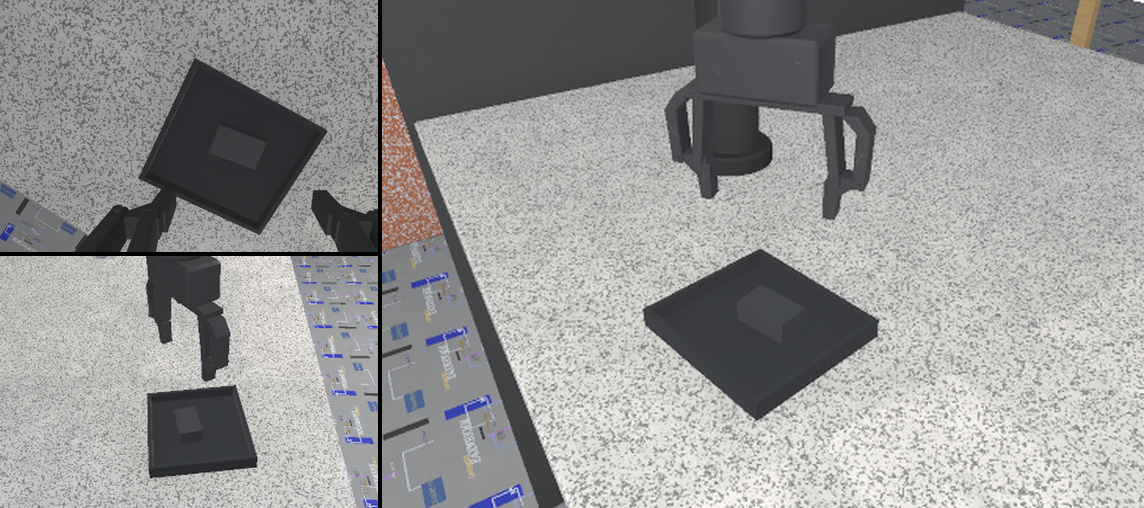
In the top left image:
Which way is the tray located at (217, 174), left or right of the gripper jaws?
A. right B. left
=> B
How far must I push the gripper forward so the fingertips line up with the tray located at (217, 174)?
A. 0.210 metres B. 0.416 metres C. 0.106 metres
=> C
